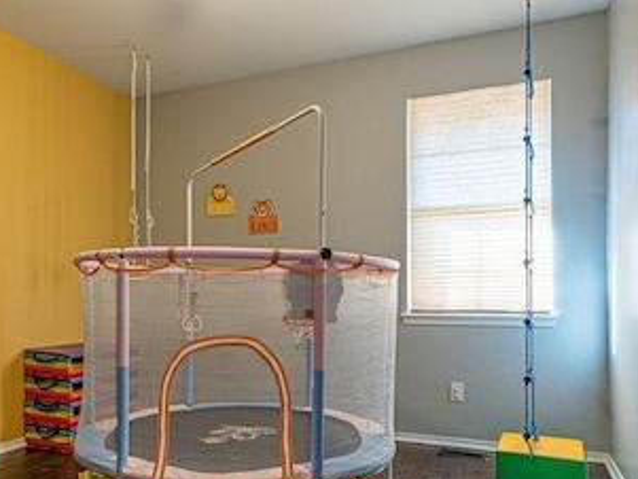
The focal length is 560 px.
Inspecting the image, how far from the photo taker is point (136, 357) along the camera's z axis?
211 cm

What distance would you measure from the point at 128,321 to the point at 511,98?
2.80 metres

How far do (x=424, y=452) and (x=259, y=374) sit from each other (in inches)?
60.5

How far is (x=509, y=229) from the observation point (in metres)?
3.65

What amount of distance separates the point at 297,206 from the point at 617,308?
219 cm

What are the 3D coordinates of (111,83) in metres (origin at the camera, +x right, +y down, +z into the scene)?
(-1.67, -1.21, 4.53)

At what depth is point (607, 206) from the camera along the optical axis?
3.41m

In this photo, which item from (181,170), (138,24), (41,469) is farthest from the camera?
(181,170)

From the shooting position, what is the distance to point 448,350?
366 cm

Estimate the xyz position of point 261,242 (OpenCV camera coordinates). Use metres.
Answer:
(-0.45, 0.05, 4.28)

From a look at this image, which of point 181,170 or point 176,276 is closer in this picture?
point 176,276

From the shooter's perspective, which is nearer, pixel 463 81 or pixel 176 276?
pixel 176 276

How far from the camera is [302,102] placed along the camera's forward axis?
14.0ft

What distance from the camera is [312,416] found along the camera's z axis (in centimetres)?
202

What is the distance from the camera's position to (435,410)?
3.64m

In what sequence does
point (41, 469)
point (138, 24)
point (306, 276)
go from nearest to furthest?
point (306, 276)
point (41, 469)
point (138, 24)

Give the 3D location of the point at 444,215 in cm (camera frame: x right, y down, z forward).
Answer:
(82, -14, 381)

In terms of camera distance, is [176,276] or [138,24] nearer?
[176,276]

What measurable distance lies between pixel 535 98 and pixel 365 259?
2.13 m

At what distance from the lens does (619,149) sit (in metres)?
3.07

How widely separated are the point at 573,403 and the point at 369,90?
2.45 m

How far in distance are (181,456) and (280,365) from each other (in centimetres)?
58

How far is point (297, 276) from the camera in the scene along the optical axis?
209cm
